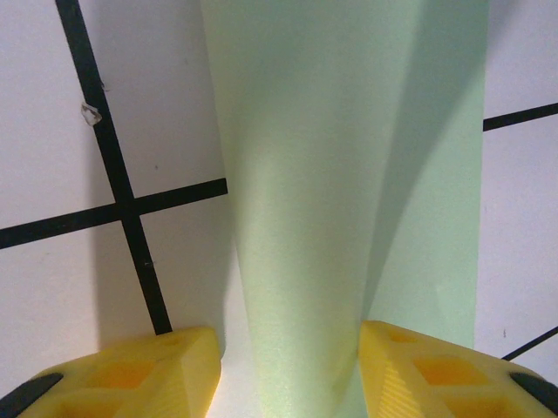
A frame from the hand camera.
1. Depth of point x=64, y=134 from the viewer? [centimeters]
6.9 cm
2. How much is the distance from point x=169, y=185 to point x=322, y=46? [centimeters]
5.1 cm
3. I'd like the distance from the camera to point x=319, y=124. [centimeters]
9.0 cm
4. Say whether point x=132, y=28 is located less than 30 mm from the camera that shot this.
no
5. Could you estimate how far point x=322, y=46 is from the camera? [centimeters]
8.6 cm
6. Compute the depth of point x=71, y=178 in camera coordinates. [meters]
0.071 m
